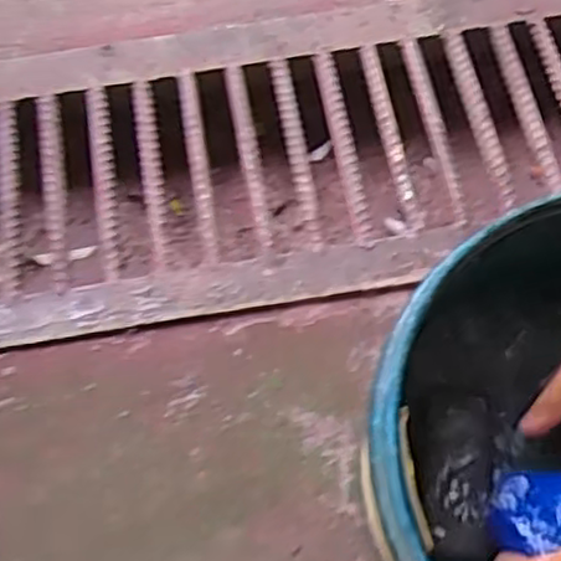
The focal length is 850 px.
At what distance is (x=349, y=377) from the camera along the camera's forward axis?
803mm

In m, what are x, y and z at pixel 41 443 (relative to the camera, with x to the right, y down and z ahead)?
(-0.217, 0.147, 0.779)

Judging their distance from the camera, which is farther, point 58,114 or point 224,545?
point 58,114

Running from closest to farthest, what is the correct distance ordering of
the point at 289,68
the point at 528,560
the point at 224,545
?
1. the point at 528,560
2. the point at 224,545
3. the point at 289,68

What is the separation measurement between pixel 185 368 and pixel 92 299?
0.111 metres

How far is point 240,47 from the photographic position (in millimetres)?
918

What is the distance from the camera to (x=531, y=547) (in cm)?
52.5

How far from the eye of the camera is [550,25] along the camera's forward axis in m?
0.935

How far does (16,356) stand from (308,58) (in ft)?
1.427

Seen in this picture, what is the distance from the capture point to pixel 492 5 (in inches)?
36.81

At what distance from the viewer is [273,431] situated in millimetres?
787

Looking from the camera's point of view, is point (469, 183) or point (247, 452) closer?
point (247, 452)

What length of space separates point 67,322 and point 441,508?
40.6 centimetres

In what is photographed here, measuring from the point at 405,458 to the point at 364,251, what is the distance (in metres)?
0.400

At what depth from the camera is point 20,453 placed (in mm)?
775

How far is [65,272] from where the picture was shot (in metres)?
0.978

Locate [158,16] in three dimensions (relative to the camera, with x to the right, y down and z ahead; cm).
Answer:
(-13.8, -29.7, 94.0)

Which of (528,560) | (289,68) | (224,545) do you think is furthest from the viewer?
(289,68)

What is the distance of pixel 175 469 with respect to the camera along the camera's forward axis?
76.9 cm

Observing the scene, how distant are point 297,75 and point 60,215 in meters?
0.321

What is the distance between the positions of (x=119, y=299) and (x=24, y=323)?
3.66 inches

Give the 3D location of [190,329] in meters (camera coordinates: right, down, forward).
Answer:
(-0.086, 0.046, 0.814)
